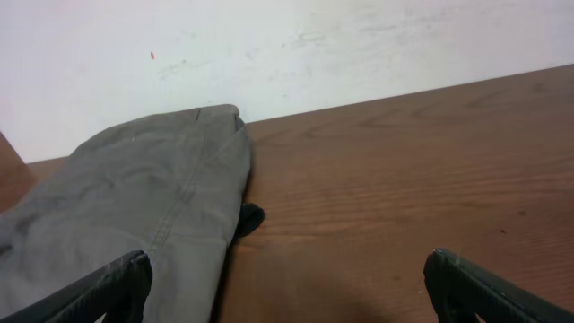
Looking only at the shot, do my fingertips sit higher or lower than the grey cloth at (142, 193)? lower
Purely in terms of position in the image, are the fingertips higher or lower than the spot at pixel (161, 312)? higher
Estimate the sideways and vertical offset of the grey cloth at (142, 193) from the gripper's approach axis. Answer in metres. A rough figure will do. 0.18 m left and 0.11 m down
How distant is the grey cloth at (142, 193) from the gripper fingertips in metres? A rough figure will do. approximately 0.31 m
